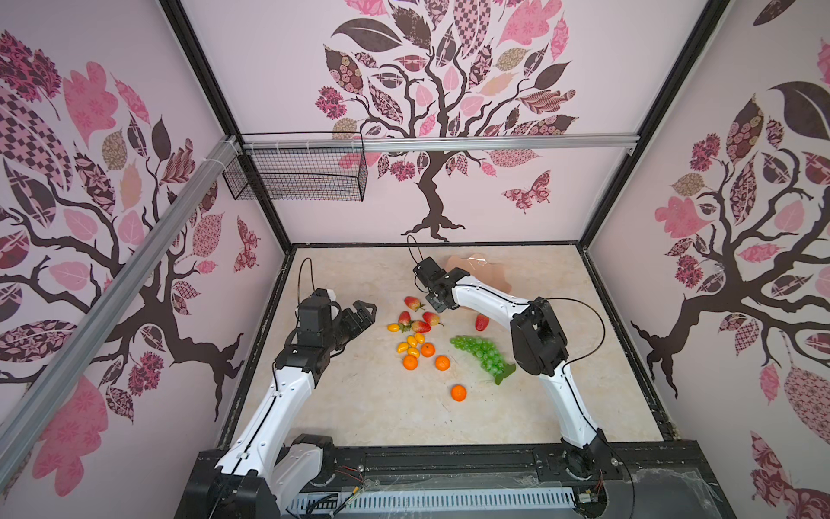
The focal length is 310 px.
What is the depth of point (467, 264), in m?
1.127
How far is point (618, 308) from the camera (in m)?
1.097
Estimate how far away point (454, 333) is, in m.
1.000
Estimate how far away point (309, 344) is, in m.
0.622
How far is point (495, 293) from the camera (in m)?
0.660
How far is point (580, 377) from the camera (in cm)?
90.2
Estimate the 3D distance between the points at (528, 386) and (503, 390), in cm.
7.4
